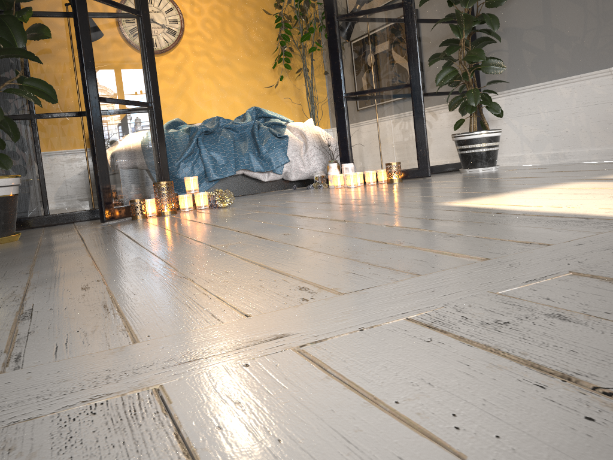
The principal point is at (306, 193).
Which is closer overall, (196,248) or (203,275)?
(203,275)

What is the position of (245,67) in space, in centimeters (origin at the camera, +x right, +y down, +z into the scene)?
(-73, -151, 635)

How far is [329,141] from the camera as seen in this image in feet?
14.5

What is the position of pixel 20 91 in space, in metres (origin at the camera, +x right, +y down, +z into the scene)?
(-1.32, -0.47, 2.45)

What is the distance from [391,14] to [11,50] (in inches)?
94.3

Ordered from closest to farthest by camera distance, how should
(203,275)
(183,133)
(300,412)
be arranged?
1. (300,412)
2. (203,275)
3. (183,133)

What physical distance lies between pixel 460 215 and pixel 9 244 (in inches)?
73.9

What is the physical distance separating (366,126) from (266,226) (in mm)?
2090

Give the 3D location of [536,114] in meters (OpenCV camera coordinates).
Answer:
(1.73, -0.59, 3.98)

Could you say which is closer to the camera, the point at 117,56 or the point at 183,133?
the point at 117,56

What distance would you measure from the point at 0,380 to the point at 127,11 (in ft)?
9.43

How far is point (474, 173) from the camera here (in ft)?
12.2

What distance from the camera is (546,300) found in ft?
2.30

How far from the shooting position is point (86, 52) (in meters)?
2.74

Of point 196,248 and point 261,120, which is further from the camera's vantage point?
point 261,120

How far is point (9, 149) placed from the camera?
298cm

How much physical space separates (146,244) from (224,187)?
228cm

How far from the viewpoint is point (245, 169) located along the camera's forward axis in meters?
3.99

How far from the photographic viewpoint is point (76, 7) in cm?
270

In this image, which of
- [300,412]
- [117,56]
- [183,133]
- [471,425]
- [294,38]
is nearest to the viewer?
[471,425]

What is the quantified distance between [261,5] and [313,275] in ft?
19.6

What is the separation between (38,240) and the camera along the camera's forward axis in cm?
229

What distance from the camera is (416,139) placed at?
369cm
